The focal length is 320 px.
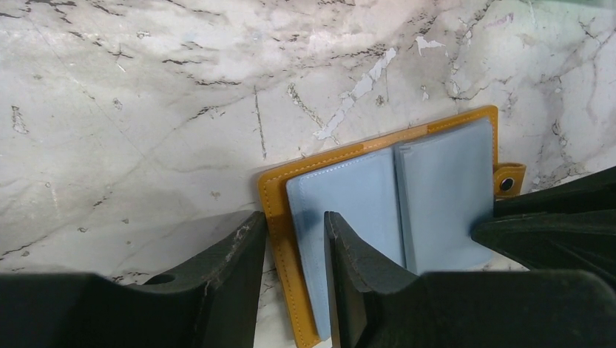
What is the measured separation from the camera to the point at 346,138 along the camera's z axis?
0.532 feet

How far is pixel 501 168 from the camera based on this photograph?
0.199 meters

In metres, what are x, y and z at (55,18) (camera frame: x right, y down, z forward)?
(-0.082, -0.051, 0.105)

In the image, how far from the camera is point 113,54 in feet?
0.373

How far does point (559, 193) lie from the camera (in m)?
0.169

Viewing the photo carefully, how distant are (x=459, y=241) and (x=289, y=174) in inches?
4.61

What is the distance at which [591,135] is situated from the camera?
0.852 ft

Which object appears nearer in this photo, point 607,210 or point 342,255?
point 342,255

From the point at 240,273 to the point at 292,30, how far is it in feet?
0.338

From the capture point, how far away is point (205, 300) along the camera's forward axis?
57mm

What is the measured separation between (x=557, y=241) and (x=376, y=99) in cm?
11.5

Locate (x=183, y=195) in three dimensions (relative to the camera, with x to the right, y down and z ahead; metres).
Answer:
(-0.053, 0.009, 0.135)

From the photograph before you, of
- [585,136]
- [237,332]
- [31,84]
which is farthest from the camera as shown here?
[585,136]

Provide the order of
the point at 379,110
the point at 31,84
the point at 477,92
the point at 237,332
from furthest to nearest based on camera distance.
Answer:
the point at 477,92 > the point at 379,110 > the point at 31,84 > the point at 237,332

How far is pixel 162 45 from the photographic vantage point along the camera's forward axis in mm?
119

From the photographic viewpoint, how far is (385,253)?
18.3 centimetres

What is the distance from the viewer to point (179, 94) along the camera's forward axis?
0.126 meters

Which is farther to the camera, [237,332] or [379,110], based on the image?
[379,110]

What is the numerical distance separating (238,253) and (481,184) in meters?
0.156

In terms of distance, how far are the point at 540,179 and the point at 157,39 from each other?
0.899 ft

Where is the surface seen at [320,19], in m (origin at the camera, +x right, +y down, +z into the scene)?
(0.006, -0.068, 0.142)

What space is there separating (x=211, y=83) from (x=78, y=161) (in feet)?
0.185

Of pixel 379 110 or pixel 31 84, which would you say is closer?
pixel 31 84
